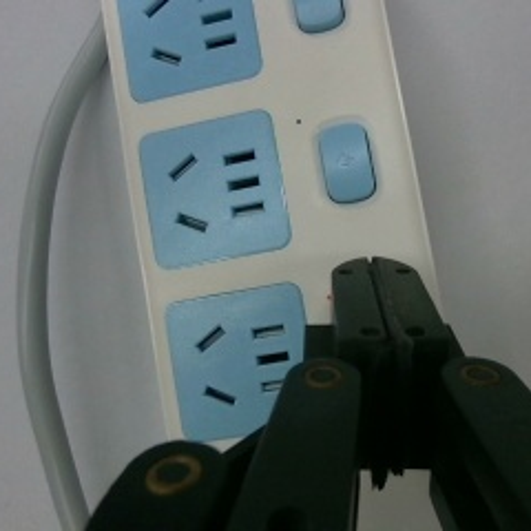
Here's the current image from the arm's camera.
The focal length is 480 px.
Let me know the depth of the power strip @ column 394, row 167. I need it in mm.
Estimated at 112 millimeters.

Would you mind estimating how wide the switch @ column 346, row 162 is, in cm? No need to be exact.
Roughly 1 centimeter.

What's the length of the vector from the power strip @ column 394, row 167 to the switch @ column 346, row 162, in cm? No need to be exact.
Just about 1 centimeter.

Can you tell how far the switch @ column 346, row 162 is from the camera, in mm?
Around 112 millimeters.

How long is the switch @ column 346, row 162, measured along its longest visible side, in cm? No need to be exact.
Estimated 2 centimeters.

